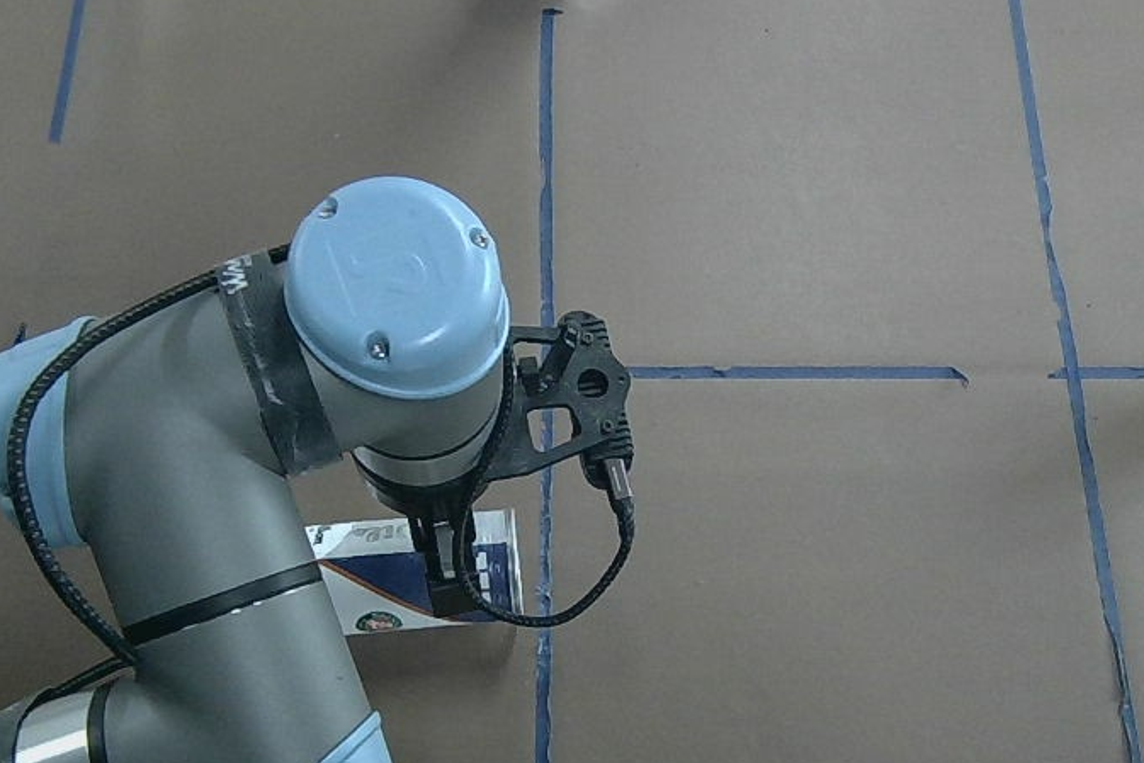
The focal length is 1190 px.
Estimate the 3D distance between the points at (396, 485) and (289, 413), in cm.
13.4
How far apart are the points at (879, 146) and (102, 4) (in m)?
0.665
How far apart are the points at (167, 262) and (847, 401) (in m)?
0.537
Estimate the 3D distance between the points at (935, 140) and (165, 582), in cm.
78.8
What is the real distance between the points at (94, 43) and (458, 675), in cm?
62.2
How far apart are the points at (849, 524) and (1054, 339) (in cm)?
22.5
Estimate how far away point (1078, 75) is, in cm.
99.4
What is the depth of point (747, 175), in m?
0.963
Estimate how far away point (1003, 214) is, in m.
0.948
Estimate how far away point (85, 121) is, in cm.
96.9
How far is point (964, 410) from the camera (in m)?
0.892
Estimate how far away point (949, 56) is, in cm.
100.4
